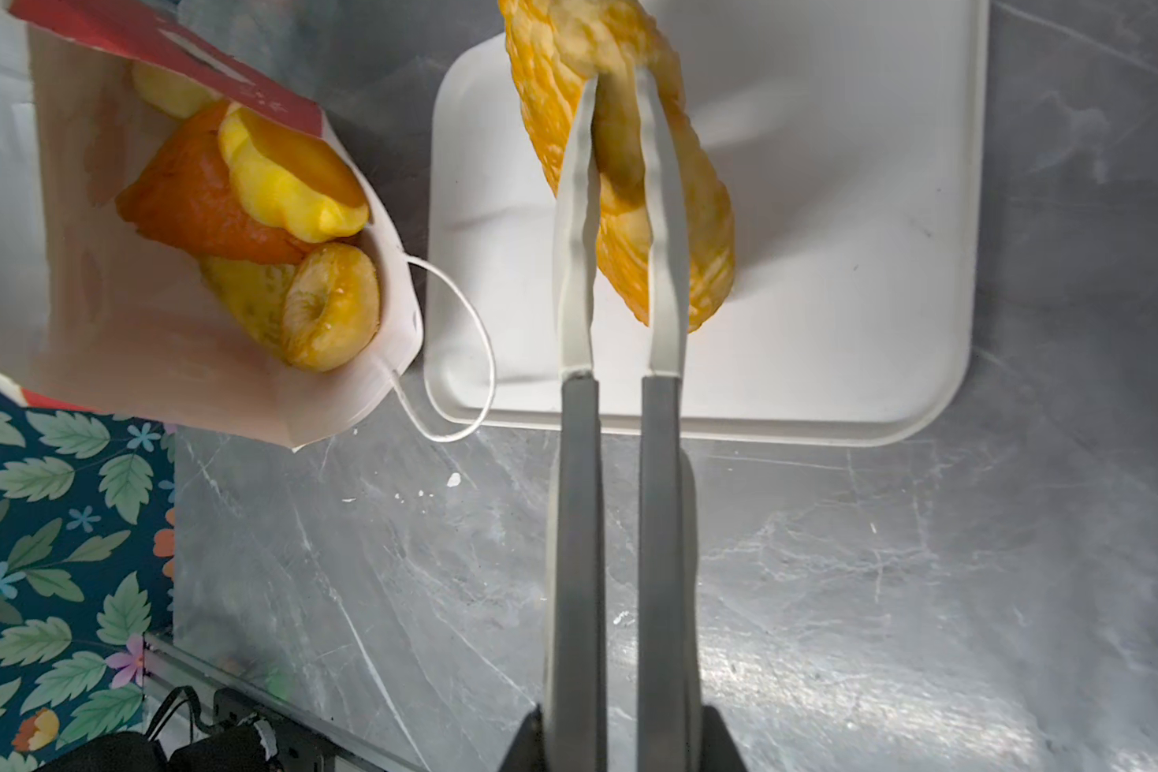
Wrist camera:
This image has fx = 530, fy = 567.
1. From what you can see, is the yellow ridged pastry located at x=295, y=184 narrow enough to fit between fingers opened to 4.4 cm? Answer yes or no.
No
2. Picture the camera frozen in place: which way must the white tray located at x=836, y=72 move to reach the horizontal centre of the image?
left
3. Considering the location of the white tray located at x=836, y=72, what displacement along the camera's left/right, up/down and forward/back would the yellow ridged pastry located at x=295, y=184 need to reach it? Report lengths in cm.
28.7 right, 0.5 up, 9.1 back
4. To be at the white tray located at x=836, y=72, must the striped golden croissant go farther from the camera or closer to it?
farther
